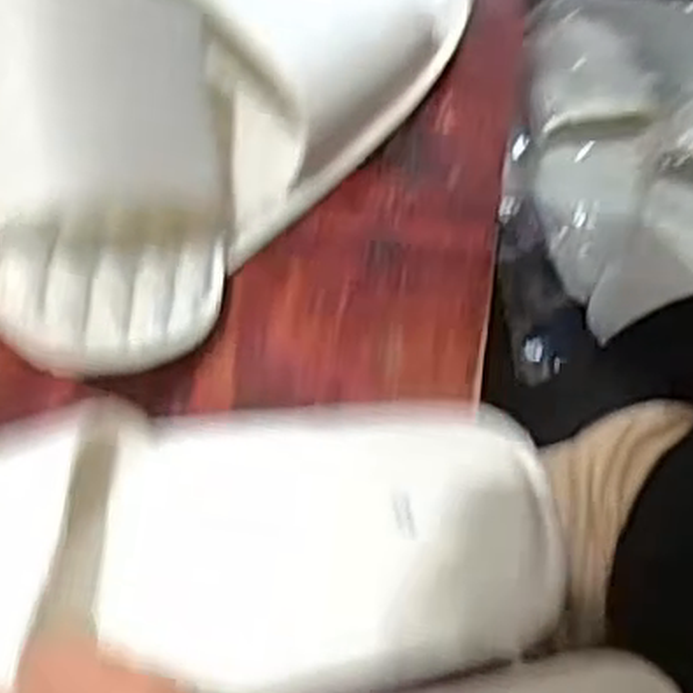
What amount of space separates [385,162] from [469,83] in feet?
0.164

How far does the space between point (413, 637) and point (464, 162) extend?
0.189 m

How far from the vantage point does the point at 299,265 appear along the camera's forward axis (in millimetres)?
379

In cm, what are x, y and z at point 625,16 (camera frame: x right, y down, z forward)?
(23.1, -27.3, 84.9)

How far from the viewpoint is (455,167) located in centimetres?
39.8

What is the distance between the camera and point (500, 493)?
1.053 feet

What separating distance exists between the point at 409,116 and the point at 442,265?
6.4 cm

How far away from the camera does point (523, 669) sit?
11.59 inches

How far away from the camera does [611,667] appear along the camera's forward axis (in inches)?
11.69

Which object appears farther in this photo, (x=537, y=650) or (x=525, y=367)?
(x=525, y=367)

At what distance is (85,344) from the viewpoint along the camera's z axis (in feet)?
1.040

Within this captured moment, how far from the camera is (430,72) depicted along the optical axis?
400 millimetres

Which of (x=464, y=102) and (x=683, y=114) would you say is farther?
(x=683, y=114)

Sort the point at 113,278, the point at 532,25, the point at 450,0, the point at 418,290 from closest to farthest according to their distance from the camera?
the point at 113,278, the point at 418,290, the point at 450,0, the point at 532,25

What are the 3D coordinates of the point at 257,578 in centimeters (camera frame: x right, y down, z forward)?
(-2.8, 7.3, 31.5)

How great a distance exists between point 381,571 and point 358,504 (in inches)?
1.02

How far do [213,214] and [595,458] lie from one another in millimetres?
250

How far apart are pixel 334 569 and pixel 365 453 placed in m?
0.043

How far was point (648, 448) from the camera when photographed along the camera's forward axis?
0.489m

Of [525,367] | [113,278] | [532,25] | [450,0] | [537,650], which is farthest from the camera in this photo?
[532,25]

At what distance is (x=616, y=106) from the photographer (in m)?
0.784

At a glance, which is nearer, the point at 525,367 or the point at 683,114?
the point at 525,367

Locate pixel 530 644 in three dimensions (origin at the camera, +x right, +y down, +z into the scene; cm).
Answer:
(5.4, 8.8, 29.6)
